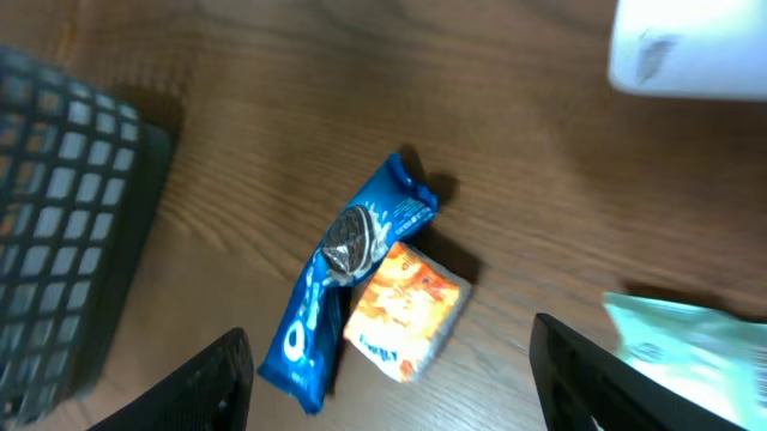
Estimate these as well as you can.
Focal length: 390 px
Which side of the mint-green packet near (696, 348) would I tap, right or left as seen in the image, to move it farther from the blue packet near (392, 207)?
Answer: left
Which answer, left or right, is the true side of the gripper where the mint-green packet near (696, 348) sits in the camera view?
Answer: right
If this photo were flipped upside down, would the blue packet near (392, 207) appear above the mint-green packet near (696, 348)?
Answer: no
Looking from the bottom of the picture upward, is the blue packet near (392, 207) seen earlier than the mint-green packet near (696, 348)?
Answer: no
